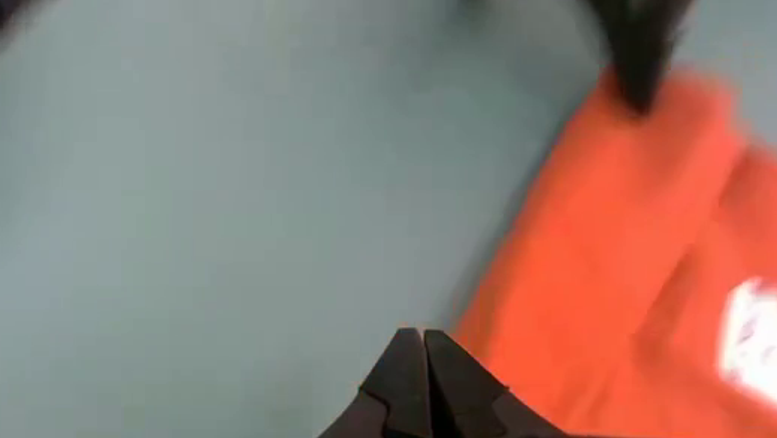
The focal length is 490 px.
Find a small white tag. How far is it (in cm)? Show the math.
Pixel: (767, 343)
Edges: (762, 398), (771, 287)
Size in pixels = sqrt((771 - 762)**2 + (398 - 287)**2) = 111 px
Physical size ~ 5.5 cm
Distance = focal length * physical size / size in pixels = 490 * 5.5 / 111 = 24.3 cm
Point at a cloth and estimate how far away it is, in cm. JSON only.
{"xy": [650, 320], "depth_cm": 22.6}
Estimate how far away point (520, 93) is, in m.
0.260
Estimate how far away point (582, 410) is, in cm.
20.8
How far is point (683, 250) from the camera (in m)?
0.239
